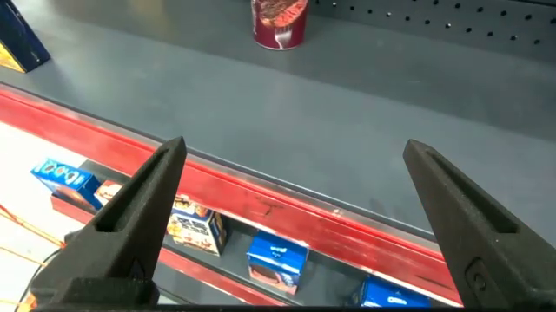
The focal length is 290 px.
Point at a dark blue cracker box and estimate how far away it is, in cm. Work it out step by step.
Position in the image: (276, 256)
Opposite edges: (249, 250), (301, 272)
Apparent size = √((301 − 249)² + (272 − 250)²) = 56 px
True size ≈ 9.9 cm
Distance = focal length × true size ÷ apparent size = 290 × 9.9 ÷ 56 = 51.3 cm
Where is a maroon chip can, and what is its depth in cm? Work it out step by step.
Position in the image: (279, 14)
Opposite edges: (254, 25), (305, 25)
Apparent size = 305 − 254 = 51 px
True size ≈ 6.5 cm
Distance = focal length × true size ÷ apparent size = 290 × 6.5 ÷ 51 = 37.0 cm
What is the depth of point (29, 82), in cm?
32.9
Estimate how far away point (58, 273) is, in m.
0.064
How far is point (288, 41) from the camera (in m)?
0.370
